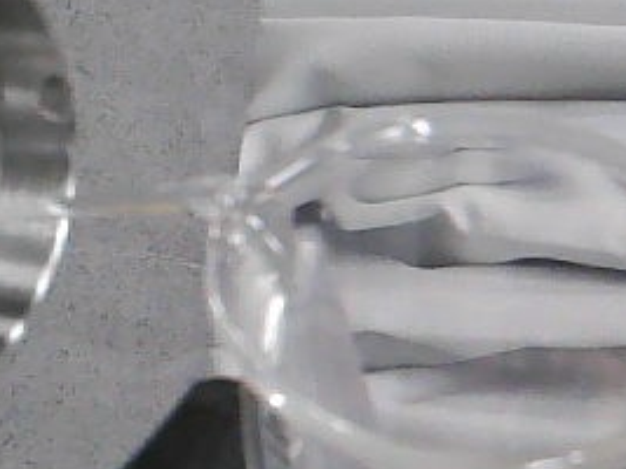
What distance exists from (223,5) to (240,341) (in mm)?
542

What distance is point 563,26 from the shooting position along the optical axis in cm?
61.2

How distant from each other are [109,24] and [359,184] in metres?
0.424

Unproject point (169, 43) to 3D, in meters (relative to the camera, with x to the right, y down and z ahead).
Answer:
(-0.070, -0.095, 0.582)

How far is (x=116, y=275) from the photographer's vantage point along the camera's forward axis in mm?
560

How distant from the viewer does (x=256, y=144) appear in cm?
68.9

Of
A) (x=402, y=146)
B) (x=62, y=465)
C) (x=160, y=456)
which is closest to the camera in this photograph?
(x=160, y=456)

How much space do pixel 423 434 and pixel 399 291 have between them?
0.019 m

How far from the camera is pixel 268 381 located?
0.102 meters

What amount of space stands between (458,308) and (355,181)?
2.4cm

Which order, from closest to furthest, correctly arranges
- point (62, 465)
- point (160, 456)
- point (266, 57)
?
1. point (160, 456)
2. point (62, 465)
3. point (266, 57)

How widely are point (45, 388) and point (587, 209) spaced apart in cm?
42.1

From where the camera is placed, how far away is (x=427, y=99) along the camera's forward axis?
2.175 ft

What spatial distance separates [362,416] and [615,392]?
3.1 cm

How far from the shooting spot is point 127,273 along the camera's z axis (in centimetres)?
57.2

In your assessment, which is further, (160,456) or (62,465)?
(62,465)

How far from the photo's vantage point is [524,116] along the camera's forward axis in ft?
2.067

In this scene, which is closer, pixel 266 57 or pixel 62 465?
pixel 62 465

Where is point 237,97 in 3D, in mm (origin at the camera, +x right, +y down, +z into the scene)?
(-43, -79, 668)

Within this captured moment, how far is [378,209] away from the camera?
12.6 cm

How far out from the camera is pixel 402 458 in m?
0.093

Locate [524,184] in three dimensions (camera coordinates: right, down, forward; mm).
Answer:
(23, -5, 126)
